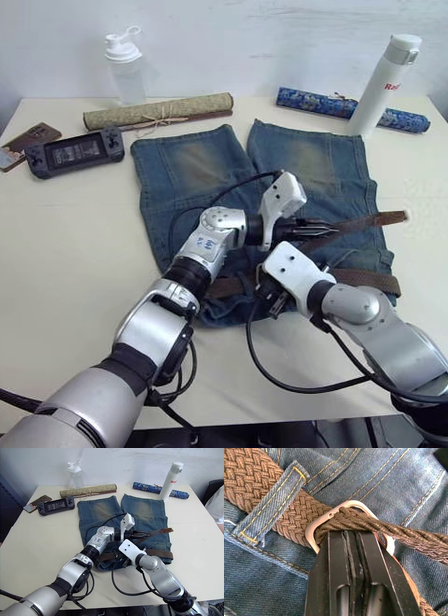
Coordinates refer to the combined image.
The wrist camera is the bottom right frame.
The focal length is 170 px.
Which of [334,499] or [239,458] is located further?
[334,499]

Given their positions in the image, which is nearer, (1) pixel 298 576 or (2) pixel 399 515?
(1) pixel 298 576

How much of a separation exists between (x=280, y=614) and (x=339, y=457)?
4.15 inches

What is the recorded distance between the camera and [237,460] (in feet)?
0.281

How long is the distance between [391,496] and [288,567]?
0.084 meters

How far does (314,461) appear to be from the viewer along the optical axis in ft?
0.370

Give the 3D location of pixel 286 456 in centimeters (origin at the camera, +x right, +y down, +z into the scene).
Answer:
(-3.1, -4.7, 10.7)

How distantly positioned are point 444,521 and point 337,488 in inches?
3.11

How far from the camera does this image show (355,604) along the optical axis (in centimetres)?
6.5

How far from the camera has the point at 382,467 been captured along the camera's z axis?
0.128m

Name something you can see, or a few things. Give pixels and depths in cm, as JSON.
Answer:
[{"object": "silver buckle", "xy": [320, 525], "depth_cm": 9.1}]

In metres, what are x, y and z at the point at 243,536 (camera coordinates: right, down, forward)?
(-0.045, 0.002, 0.084)

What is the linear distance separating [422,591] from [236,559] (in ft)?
0.359

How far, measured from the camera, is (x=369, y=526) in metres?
0.080

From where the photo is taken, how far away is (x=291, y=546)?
0.095 m

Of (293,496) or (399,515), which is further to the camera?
(399,515)

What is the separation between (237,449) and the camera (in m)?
0.086

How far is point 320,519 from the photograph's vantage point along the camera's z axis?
9.2cm
